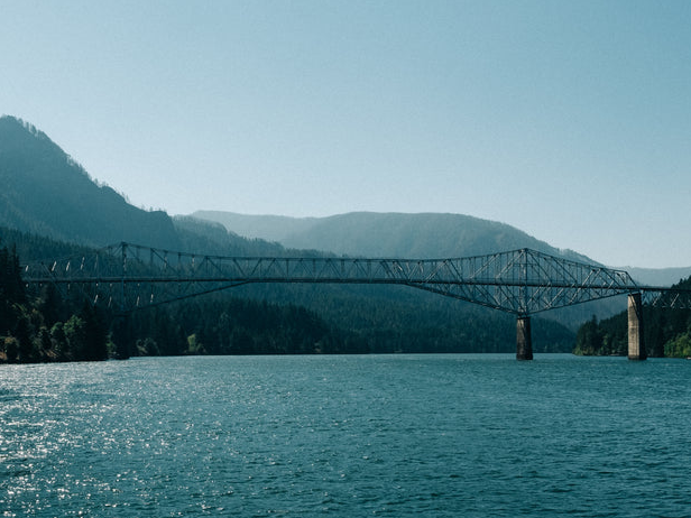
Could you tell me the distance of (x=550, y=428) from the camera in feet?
143

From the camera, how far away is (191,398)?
62.0 metres

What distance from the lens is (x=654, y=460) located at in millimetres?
32971

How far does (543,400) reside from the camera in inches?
2482

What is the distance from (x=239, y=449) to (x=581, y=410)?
3089 cm

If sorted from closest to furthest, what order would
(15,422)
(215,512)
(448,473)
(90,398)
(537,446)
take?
(215,512) < (448,473) < (537,446) < (15,422) < (90,398)

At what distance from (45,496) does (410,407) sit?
1368 inches

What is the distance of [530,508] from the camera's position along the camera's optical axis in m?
23.4

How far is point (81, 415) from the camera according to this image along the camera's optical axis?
47252mm

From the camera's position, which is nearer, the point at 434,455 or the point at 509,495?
the point at 509,495

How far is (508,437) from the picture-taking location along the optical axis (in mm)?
39402

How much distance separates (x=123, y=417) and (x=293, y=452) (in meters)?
18.0

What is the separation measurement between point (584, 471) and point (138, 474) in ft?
59.1

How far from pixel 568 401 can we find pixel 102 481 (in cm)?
4590

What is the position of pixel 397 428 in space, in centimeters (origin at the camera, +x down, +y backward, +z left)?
(1006, -4246, -305)

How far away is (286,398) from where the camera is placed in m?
62.2

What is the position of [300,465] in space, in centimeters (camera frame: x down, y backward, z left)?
(870, -3008, 192)

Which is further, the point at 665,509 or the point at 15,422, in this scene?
the point at 15,422

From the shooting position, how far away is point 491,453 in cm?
3392

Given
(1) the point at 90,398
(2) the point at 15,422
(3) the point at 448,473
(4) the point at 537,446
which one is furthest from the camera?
(1) the point at 90,398

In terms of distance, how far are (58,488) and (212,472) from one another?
5806mm

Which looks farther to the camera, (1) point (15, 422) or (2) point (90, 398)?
(2) point (90, 398)

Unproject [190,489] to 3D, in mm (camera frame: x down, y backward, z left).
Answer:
(8187, -25324, 5520)
